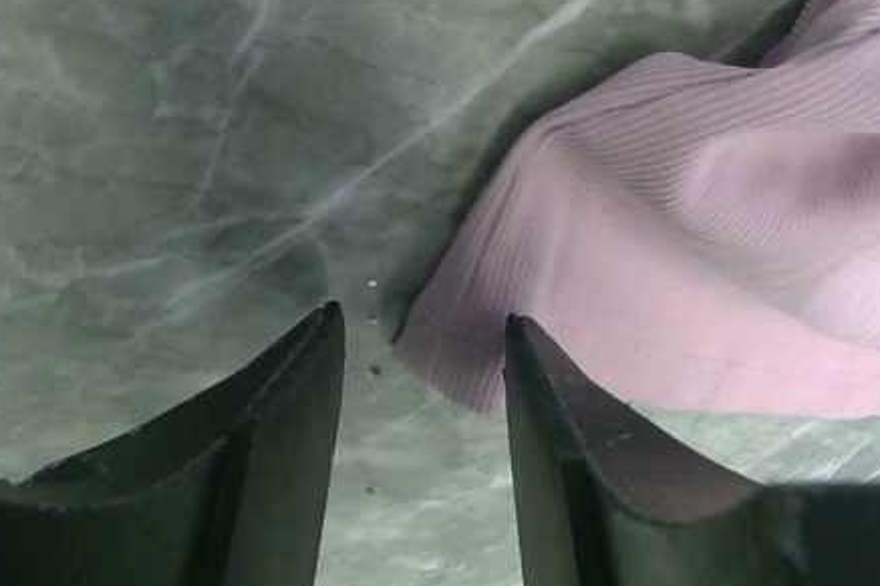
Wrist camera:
> In the left-right direction, how far is the pink fabric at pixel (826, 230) from the fingers?
A. 8 cm left B. 8 cm right
B. 8 cm right
